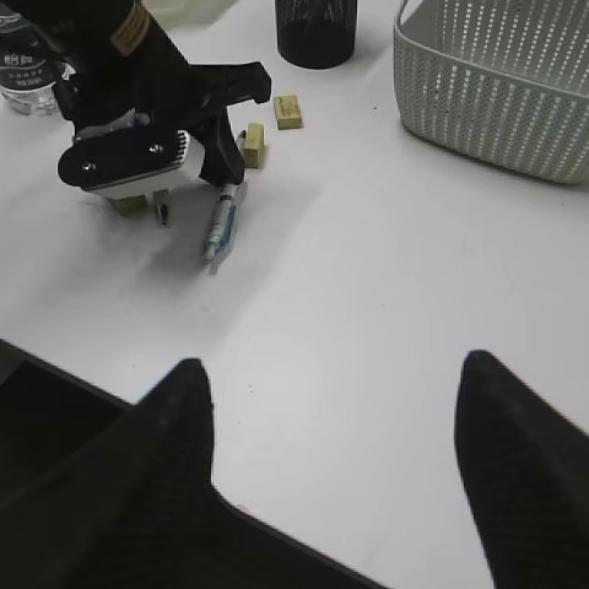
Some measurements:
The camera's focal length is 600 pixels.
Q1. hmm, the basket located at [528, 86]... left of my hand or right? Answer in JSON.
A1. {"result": "right"}

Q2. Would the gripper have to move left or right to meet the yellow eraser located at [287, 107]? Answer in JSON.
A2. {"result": "left"}

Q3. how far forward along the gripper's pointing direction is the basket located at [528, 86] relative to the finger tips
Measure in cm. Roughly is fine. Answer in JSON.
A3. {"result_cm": 34}

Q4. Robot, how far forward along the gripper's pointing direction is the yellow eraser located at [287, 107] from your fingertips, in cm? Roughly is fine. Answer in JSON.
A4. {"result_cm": 44}

